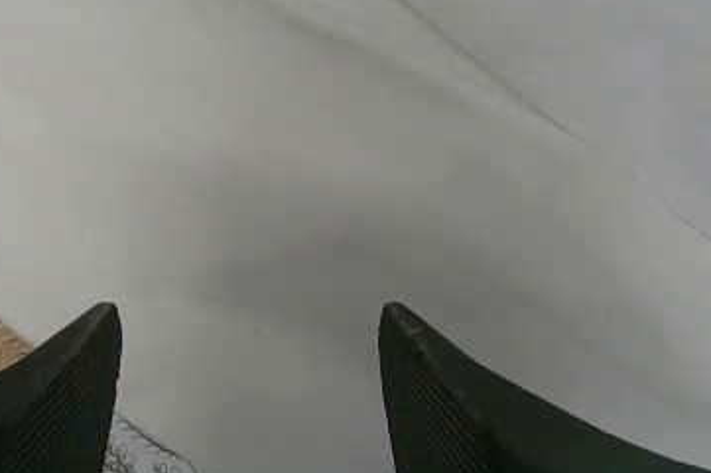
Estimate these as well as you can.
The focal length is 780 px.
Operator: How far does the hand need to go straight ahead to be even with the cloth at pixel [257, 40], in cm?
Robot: Roughly 6.3 cm
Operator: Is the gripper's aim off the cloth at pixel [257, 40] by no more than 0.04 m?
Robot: Yes
